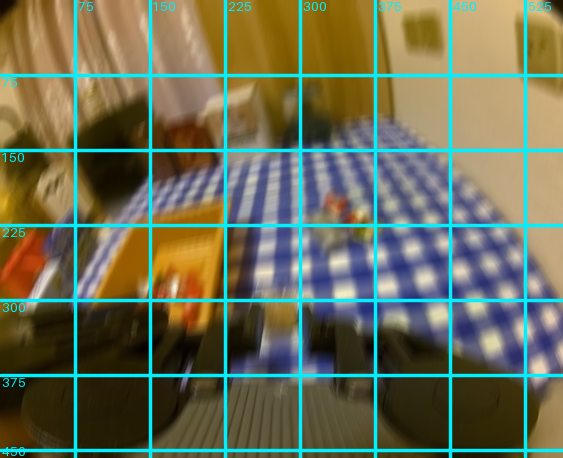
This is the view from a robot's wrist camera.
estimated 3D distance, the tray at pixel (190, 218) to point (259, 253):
0.152 m
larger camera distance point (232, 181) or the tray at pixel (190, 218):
Point (232, 181)
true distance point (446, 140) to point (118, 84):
1.818 m
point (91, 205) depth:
1.380 m
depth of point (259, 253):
0.422 m
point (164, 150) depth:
0.696 m
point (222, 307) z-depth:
0.355 m
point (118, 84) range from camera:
1.243 m
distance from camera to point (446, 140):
0.468 m
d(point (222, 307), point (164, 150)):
0.565 m
